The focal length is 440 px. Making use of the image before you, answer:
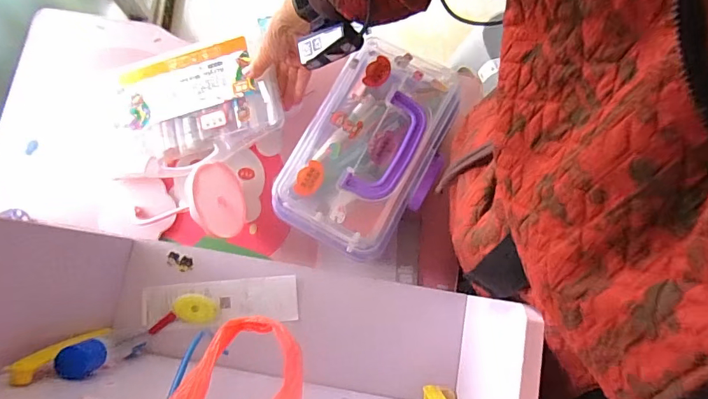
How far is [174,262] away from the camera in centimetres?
48.8

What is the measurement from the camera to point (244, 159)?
0.633 m

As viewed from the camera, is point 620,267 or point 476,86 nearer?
point 620,267

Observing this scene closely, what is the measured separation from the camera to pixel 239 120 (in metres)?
0.582

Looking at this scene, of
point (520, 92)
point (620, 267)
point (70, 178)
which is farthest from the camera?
point (70, 178)

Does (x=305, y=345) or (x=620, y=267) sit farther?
(x=305, y=345)

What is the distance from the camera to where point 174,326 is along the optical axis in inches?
18.78

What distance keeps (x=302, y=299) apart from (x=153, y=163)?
0.985ft

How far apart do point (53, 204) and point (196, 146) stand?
0.247 meters

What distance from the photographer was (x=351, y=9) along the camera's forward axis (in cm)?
42.4

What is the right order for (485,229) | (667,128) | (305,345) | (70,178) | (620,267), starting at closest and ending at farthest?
(667,128) → (620,267) → (485,229) → (305,345) → (70,178)

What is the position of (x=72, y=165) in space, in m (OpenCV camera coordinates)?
(-0.418, -0.051, 0.650)

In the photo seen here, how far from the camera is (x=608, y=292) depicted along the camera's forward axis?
0.178 m

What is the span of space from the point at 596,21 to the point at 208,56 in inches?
21.26

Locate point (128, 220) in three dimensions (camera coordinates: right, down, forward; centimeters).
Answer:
(-32.2, 3.0, 62.3)

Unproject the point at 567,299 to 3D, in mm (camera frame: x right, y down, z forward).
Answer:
(96, 45, 196)

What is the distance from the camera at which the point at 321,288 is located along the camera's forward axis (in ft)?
1.562

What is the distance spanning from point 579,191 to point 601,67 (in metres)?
0.050

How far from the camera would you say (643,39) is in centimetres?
15.5

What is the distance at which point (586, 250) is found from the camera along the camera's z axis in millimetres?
184

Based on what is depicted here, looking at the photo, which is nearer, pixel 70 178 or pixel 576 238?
pixel 576 238

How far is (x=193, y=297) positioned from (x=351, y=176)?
0.720 ft

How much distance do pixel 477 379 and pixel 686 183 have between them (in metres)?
0.294
